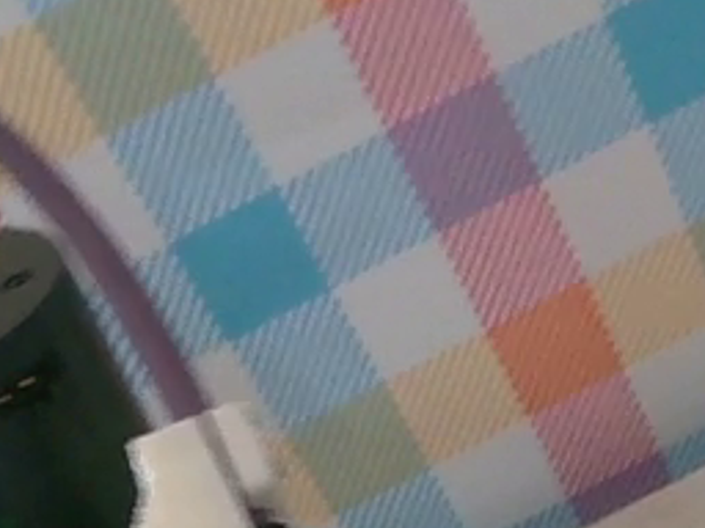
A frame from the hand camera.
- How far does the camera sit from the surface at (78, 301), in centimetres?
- Somewhere near 21.0 cm.
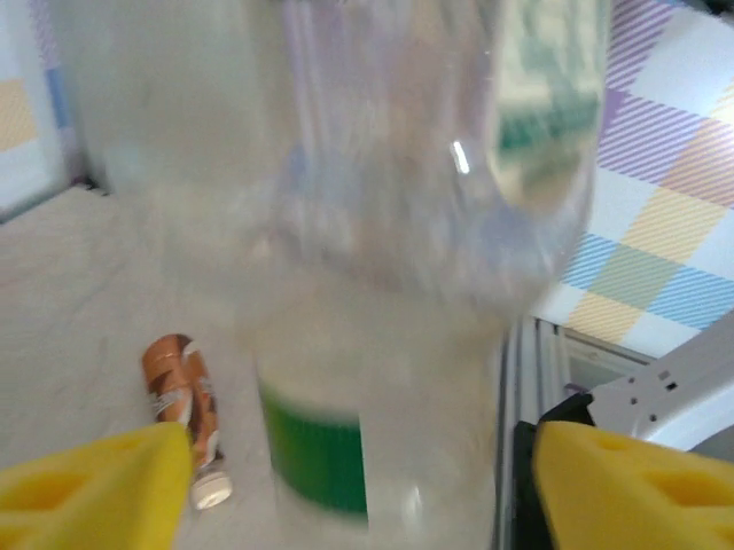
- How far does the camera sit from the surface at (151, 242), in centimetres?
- Somewhere near 65.2 cm.
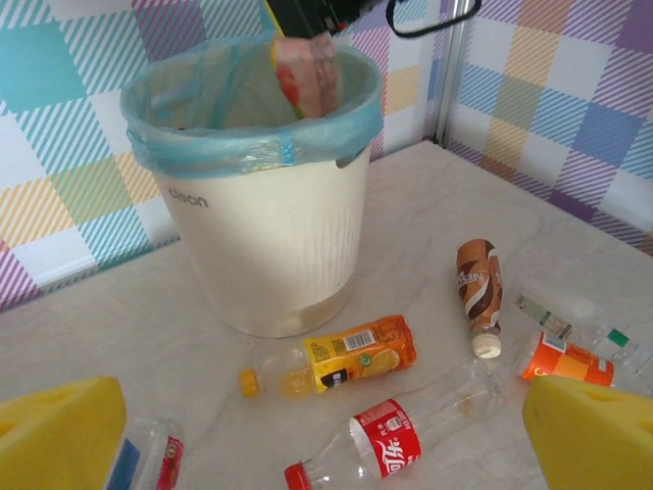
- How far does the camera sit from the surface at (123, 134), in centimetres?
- Somewhere near 57.0 cm.
